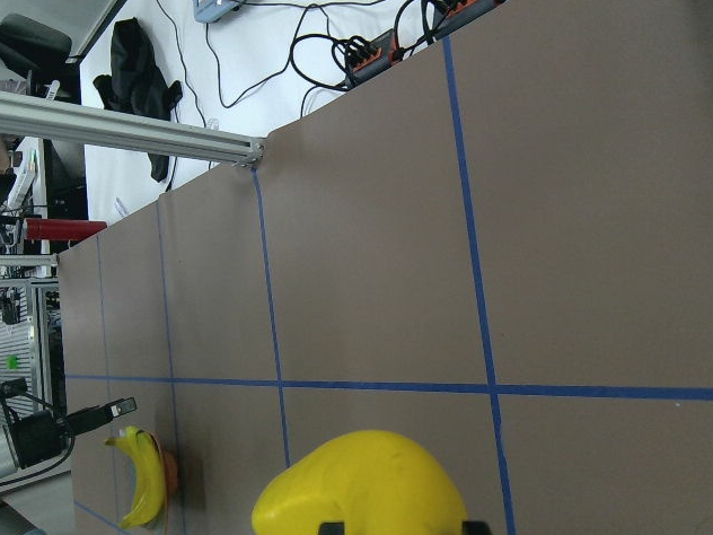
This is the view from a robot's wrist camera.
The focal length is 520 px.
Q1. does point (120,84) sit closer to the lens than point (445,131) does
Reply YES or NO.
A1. NO

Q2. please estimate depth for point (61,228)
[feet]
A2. 5.3 ft

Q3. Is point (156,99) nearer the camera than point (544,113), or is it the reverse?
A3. point (544,113)

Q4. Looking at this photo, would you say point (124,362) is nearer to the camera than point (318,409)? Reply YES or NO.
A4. NO

